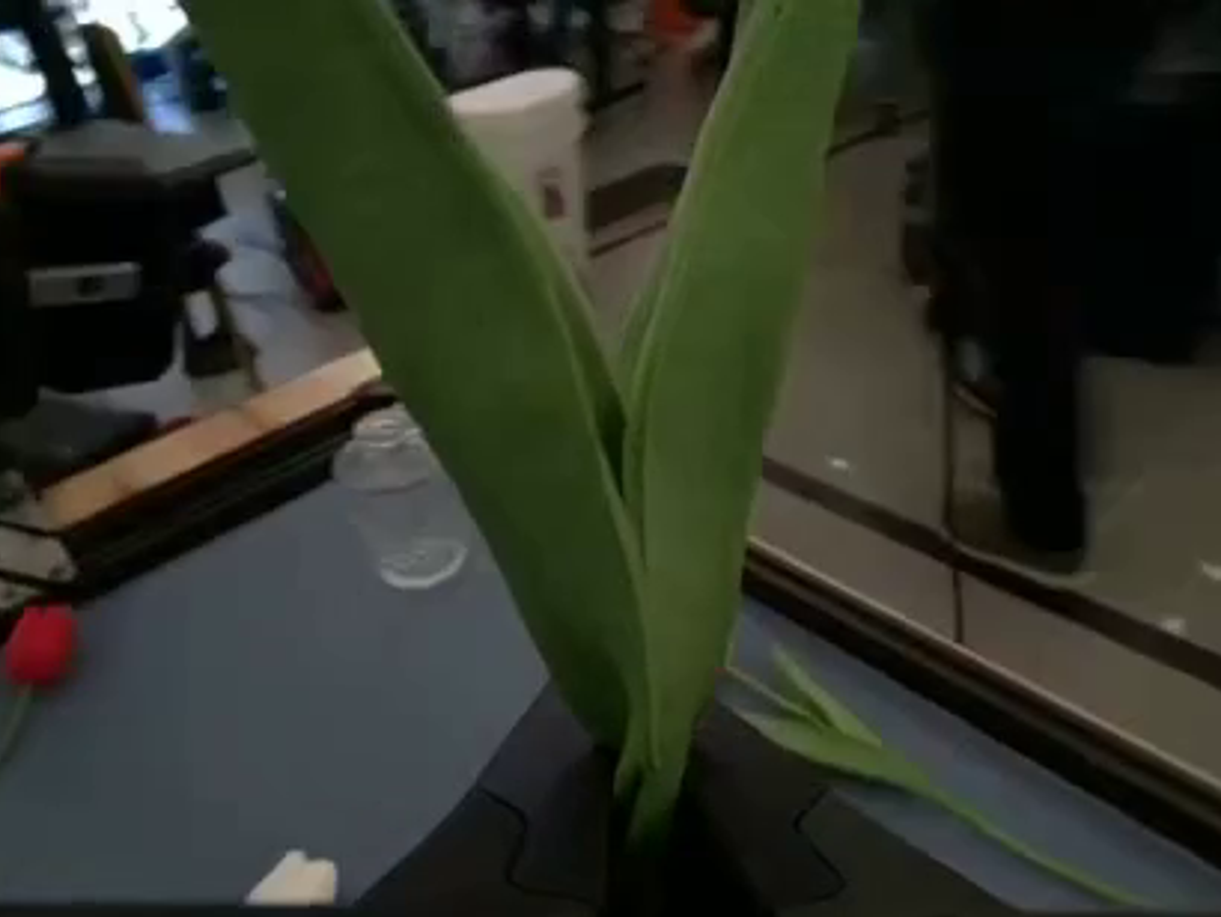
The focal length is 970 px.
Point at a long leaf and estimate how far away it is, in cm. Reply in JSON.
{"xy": [469, 302], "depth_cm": 8.1}
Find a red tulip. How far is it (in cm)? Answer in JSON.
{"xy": [37, 656], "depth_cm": 53.0}
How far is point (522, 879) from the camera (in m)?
0.061
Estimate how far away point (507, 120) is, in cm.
272.2
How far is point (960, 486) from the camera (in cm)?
199.1
